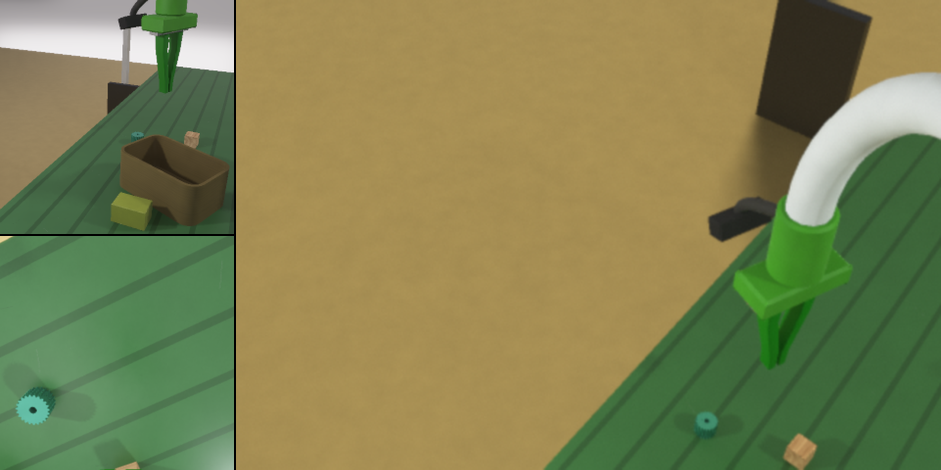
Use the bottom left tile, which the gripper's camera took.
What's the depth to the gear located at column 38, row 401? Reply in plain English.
In this image, the depth of the gear located at column 38, row 401 is roughly 8.2 inches.

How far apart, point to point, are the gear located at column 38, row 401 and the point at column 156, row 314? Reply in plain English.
Going straight from the gear located at column 38, row 401 to the point at column 156, row 314 covers 4.5 inches.

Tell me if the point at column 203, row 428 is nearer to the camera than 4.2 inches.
nope

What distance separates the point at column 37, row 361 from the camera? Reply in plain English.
The point at column 37, row 361 appears at a camera distance of 8.7 inches.

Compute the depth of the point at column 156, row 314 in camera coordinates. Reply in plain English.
The point at column 156, row 314 lies at roughly 8.2 inches from the camera.

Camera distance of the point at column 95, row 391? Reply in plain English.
The point at column 95, row 391 lies at roughly 8.8 inches from the camera.

